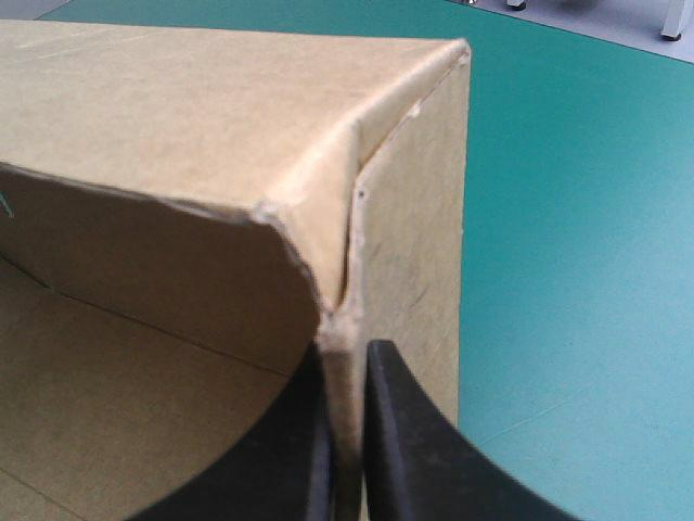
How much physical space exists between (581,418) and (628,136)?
209 mm

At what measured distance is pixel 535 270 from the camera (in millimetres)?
314

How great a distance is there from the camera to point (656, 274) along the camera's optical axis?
11.73 inches

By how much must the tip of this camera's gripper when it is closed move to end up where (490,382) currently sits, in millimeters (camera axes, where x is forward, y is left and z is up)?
(152, -72, -43)

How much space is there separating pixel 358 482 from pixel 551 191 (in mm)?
298

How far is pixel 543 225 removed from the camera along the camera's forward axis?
0.334 metres

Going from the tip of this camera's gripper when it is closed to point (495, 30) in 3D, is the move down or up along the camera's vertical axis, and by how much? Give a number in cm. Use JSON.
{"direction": "up", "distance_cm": 21.6}

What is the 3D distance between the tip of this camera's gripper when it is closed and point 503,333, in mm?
190

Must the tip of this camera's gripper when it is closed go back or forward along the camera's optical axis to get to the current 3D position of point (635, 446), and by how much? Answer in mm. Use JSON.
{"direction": "forward", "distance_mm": 121}

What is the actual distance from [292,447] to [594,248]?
28.6 centimetres

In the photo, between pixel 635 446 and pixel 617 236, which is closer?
pixel 635 446

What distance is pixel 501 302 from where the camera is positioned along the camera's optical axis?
0.304 m

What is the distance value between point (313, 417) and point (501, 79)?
406 millimetres

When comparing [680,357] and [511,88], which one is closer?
[680,357]

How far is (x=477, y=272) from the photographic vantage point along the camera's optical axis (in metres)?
0.320

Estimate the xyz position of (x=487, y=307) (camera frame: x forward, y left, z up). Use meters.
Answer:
(0.303, -0.080, -0.041)

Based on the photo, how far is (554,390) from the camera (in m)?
0.266

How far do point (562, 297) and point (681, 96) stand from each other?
200mm

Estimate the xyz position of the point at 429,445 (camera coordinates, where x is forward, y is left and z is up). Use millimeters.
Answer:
(77, -12, -30)

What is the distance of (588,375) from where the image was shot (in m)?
0.268

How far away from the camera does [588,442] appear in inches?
9.77

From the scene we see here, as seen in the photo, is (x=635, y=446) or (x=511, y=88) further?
(x=511, y=88)

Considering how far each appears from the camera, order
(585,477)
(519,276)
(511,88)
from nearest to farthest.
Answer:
(585,477)
(519,276)
(511,88)

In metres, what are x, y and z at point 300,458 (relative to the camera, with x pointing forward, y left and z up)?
(0.073, 0.006, -0.030)

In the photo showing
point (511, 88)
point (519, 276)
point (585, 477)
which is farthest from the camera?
point (511, 88)

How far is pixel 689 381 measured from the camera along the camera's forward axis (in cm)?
25.8

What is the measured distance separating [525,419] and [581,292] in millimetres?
82
